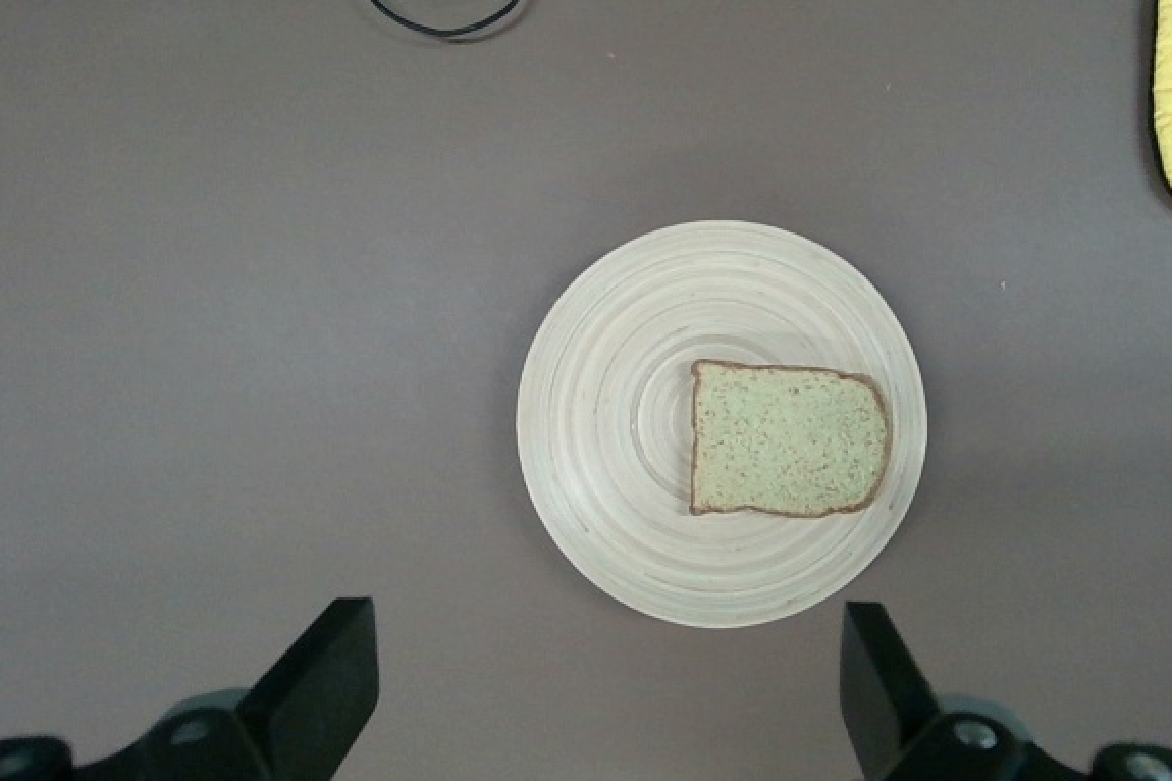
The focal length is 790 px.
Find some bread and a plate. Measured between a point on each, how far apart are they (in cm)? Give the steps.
Bread: pixel (789, 441), depth ≈ 58.4 cm
Plate: pixel (730, 290), depth ≈ 59.7 cm
Gap in the image plane ≈ 12.0 cm
Depth gap = 59.7 − 58.4 = 1.3 cm
Straight-line distance = √(gap in the image plane² + depth gap²) = √(12.0² + 1.3²) = 12.1 cm
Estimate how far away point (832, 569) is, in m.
0.585
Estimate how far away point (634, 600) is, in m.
0.592
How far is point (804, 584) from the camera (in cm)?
58.8
